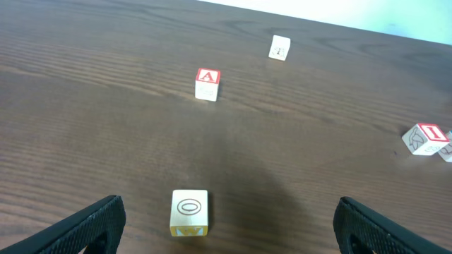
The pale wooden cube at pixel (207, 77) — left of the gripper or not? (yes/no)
yes
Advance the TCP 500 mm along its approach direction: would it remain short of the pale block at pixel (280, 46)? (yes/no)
no
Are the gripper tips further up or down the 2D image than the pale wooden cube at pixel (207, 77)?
down
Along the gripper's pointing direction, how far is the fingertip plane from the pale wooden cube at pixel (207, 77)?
226 mm
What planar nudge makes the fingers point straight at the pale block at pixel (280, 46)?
90 mm right; 24 mm up
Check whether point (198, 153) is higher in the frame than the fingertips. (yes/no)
yes
